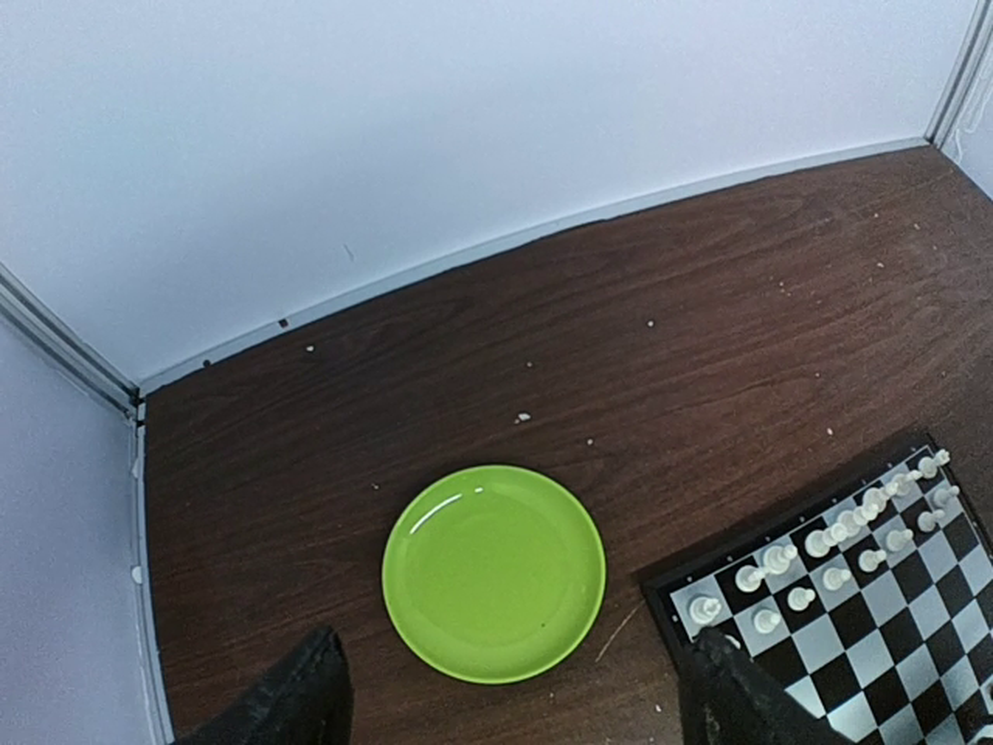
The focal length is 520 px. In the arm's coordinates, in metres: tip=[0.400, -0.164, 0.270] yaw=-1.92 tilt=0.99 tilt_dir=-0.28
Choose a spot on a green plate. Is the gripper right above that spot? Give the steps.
Green plate: at (494, 565)
Where the gripper would land: (555, 674)
Offset right in the picture ≈ -0.040 m
Offset up in the picture ≈ 0.075 m
Picture right, in the arm's axes = (cos(yaw), sin(yaw)) = (cos(-1.92), sin(-1.92)) = (-0.342, -0.940)
Picture up, in the arm's axes = (-sin(yaw), cos(yaw)) = (0.940, -0.342)
Move = offset right × picture right + offset up × picture up = -0.040 × (-0.342, -0.940) + 0.075 × (0.940, -0.342) = (0.084, 0.012) m
New position = tip + move = (0.400, -0.164) + (0.084, 0.012) = (0.484, -0.152) m
Length of the move = √(0.084² + 0.012²) = 0.085 m
Lined up (within 0.02 m)? 0.085 ≥ 0.02, so no
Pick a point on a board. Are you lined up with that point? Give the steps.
Board: at (888, 655)
Where the gripper would land: (555, 674)
Offset right in the picture ≈ 0.236 m
Offset up in the picture ≈ -0.020 m, ignoring height (the point only appears above the landing spot because of the viewpoint)
Picture right, in the arm's axes = (cos(yaw), sin(yaw)) = (cos(-1.92), sin(-1.92)) = (-0.342, -0.940)
Picture up, in the arm's axes = (-sin(yaw), cos(yaw)) = (0.940, -0.342)
Move = offset right × picture right + offset up × picture up = 0.236 × (-0.342, -0.940) + (-0.020) × (0.940, -0.342) = (-0.100, -0.215) m
New position = tip + move = (0.400, -0.164) + (-0.100, -0.215) = (0.300, -0.379) m
Length of the move = √((-0.100)² + (-0.215)²) = 0.237 m
Lined up (within 0.02 m)? 0.237 ≥ 0.02, so no
